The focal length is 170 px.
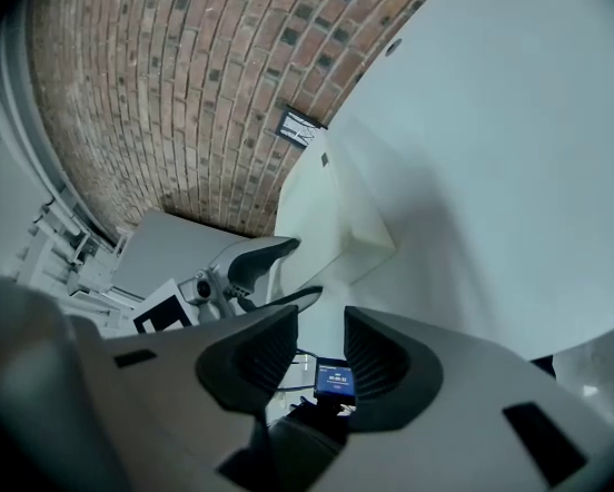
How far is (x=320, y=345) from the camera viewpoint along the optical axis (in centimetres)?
23.7

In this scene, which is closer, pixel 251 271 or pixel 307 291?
pixel 307 291

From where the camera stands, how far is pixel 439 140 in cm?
11.9

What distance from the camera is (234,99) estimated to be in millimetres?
411

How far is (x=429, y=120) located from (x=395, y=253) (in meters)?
0.158

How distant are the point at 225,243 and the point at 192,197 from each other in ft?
1.045

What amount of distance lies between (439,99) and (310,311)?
35.6cm

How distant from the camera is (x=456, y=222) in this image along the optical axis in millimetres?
101

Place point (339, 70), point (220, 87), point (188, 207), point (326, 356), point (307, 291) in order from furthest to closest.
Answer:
point (188, 207)
point (220, 87)
point (339, 70)
point (326, 356)
point (307, 291)

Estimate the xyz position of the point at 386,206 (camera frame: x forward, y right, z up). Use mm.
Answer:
(180, 93, 45)

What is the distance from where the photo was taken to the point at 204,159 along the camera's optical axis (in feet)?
2.040

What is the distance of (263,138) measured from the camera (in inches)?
21.28

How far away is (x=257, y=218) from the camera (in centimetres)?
97.8

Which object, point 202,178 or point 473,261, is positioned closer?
point 473,261

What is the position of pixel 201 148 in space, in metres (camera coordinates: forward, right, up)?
(0.574, -0.441, 0.384)

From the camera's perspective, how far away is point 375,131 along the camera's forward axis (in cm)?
22.8

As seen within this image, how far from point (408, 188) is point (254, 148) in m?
0.615

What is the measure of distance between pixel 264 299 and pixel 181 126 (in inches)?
35.48

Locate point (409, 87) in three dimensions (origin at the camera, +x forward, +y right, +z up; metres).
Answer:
(0.160, 0.149, 0.234)

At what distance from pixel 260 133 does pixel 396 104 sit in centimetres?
48.9

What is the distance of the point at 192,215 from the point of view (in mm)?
983

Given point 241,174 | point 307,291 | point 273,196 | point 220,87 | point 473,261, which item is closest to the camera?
point 473,261

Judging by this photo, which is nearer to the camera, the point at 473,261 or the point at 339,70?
the point at 473,261
